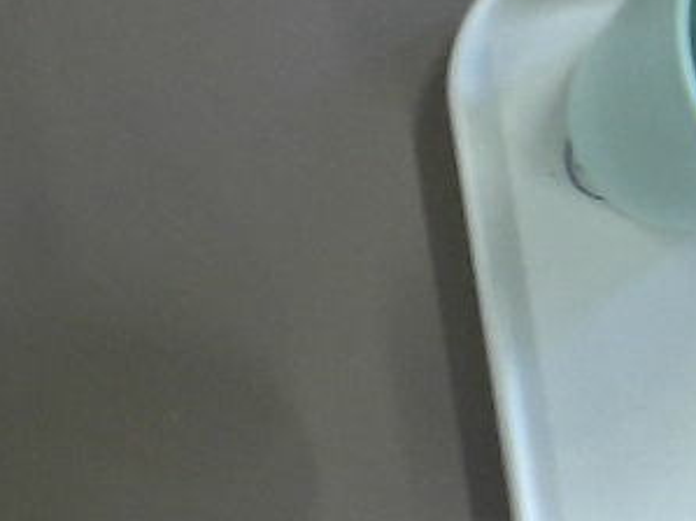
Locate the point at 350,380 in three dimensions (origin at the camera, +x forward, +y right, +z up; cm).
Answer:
(26.5, 0.0, -2.9)

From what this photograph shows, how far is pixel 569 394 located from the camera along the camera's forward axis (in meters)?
0.273

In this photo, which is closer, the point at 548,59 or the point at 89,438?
the point at 89,438

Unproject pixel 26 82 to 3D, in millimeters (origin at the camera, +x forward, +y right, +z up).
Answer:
(258, -78, 43)

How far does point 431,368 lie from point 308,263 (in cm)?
4.0

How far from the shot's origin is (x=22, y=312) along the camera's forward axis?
0.254m

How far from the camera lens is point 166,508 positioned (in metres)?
0.256

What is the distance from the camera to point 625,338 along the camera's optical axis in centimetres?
27.6

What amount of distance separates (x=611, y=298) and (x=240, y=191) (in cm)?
9.5

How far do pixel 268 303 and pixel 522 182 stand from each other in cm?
7.0

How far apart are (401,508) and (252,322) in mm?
58

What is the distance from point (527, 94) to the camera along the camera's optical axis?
275 mm

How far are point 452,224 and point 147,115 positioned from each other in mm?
80

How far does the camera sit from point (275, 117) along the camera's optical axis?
10.51 inches

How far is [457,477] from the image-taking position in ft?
0.878

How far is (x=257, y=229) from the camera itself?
264 millimetres

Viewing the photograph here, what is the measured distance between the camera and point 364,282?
267 millimetres

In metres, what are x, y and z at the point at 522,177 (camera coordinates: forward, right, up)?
(0.274, 0.043, 0.020)

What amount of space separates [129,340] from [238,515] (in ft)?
0.164
